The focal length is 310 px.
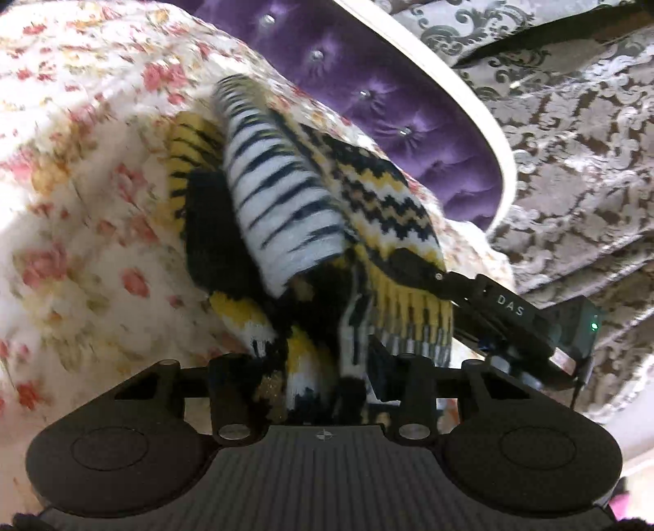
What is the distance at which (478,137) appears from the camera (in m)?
0.46

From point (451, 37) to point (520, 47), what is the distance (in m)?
0.15

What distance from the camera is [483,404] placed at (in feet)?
0.22

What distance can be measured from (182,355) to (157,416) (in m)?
0.07

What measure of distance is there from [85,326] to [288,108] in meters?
0.28

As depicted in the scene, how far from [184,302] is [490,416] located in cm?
13.4

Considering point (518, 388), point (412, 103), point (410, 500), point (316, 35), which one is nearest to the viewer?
point (410, 500)

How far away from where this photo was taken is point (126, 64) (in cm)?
15.0

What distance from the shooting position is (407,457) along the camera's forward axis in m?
0.05

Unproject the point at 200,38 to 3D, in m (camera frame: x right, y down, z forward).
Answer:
(-0.128, -0.243, 0.226)

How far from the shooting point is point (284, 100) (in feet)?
0.94

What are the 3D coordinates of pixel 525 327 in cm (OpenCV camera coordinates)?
(12.7, 3.5, 15.8)

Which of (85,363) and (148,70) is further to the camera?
(148,70)

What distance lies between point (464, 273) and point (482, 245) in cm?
22.5

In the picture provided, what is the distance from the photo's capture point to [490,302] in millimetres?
169

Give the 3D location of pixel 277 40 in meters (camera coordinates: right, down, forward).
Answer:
(-0.061, -0.315, 0.320)

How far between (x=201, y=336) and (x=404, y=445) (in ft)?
0.36

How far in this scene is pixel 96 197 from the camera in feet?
0.38

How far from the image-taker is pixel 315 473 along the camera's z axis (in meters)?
0.05

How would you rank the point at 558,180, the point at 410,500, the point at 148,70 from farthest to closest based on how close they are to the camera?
the point at 558,180
the point at 148,70
the point at 410,500

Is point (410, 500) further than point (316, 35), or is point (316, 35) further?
point (316, 35)

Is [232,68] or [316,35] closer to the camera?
[232,68]

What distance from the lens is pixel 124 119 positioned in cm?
13.8
